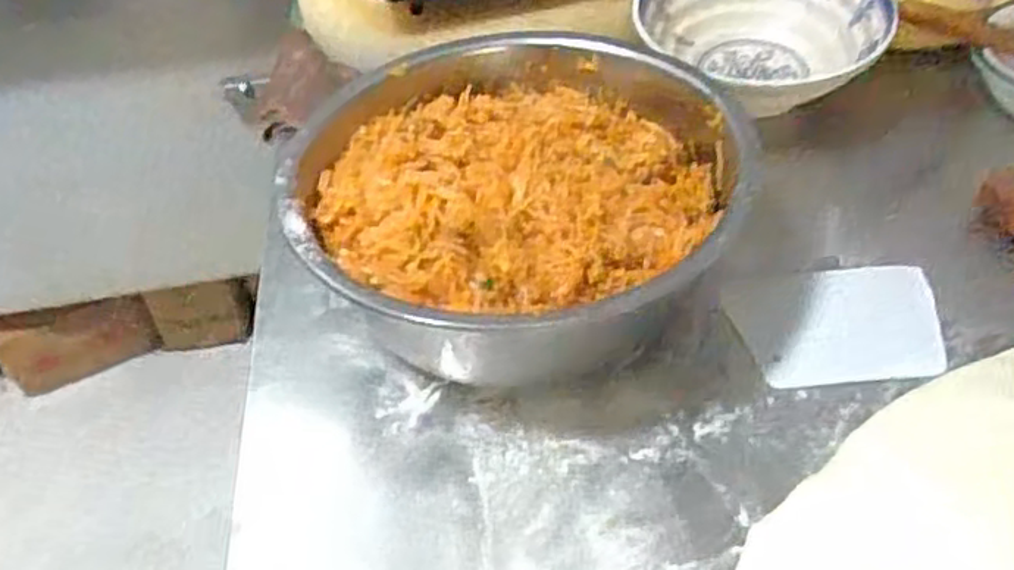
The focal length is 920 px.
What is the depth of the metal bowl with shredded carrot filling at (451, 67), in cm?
61.0
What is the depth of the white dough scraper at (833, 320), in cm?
58.7
